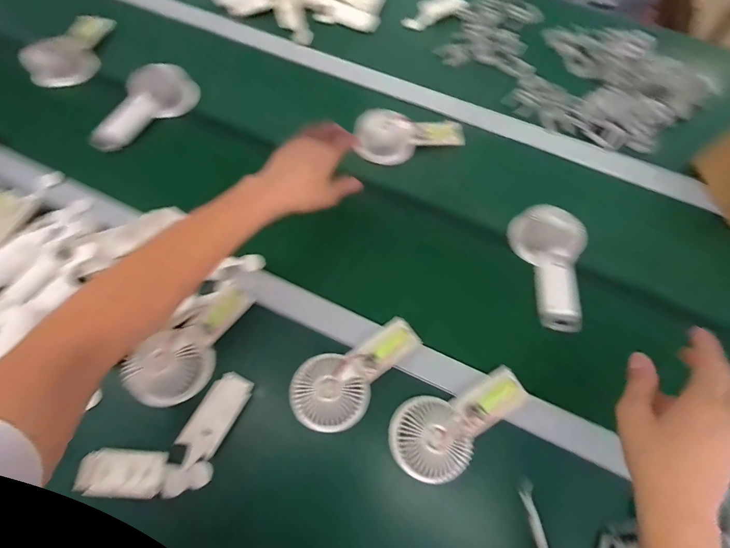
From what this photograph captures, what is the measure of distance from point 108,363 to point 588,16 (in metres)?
1.096

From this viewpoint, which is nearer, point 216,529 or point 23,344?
point 23,344

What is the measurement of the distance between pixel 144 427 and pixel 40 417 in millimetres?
212

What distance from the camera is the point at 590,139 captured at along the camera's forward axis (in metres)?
0.622

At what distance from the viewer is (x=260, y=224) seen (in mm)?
400

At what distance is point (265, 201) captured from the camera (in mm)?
391

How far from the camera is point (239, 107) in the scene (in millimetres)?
860

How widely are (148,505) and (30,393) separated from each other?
28.6 cm

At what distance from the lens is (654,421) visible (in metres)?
0.291

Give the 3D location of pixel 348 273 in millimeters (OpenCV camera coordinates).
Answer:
(-28, -1, 600)

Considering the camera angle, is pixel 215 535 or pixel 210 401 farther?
pixel 215 535

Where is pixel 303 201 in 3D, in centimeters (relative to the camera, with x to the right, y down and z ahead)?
(-7.1, -8.3, 41.2)

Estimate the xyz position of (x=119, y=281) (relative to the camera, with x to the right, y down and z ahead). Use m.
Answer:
(-0.220, 0.006, 0.320)

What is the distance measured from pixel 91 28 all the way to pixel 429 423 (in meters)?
0.923

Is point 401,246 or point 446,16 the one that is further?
point 446,16

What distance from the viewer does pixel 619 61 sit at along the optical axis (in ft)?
2.222

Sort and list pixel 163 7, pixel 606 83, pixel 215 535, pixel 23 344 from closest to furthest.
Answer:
pixel 23 344 < pixel 215 535 < pixel 606 83 < pixel 163 7

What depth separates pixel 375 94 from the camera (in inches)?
25.39

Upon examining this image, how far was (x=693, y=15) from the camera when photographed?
1451 millimetres

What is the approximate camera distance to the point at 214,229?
0.369m

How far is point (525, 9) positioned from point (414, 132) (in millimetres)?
443

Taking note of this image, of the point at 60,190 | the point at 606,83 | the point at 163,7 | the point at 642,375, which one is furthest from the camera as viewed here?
the point at 163,7

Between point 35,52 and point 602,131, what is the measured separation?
1.014m
